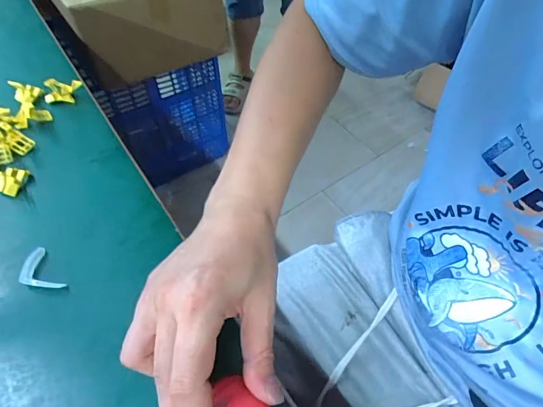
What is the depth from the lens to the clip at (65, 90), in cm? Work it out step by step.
Edges: (44, 85), (83, 84)
True span across the line of sight ≈ 4.9 cm
Apparent span = sqrt((83 - 44)^2 + (85 - 84)^2) = 39 px
Focal length ≈ 360 px
Depth = focal length * true span / apparent span = 360 * 4.9 / 39 = 45.2 cm
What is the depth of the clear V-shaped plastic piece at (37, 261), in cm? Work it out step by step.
Edges: (21, 283), (66, 284)
True span across the line of sight ≈ 3.8 cm
Apparent span = sqrt((66 - 21)^2 + (284 - 283)^2) = 45 px
Depth = focal length * true span / apparent span = 360 * 3.8 / 45 = 30.4 cm
